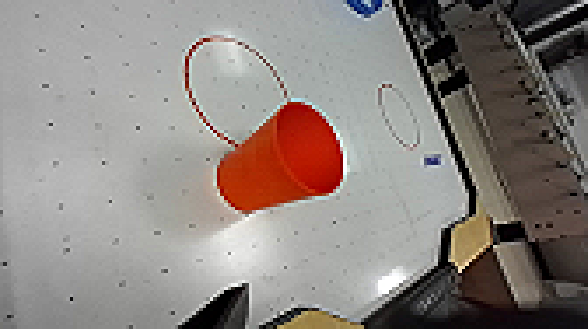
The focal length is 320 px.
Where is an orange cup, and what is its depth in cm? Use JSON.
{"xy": [281, 169], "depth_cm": 20.3}
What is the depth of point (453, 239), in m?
0.492
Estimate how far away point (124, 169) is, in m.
0.213
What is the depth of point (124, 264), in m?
0.194
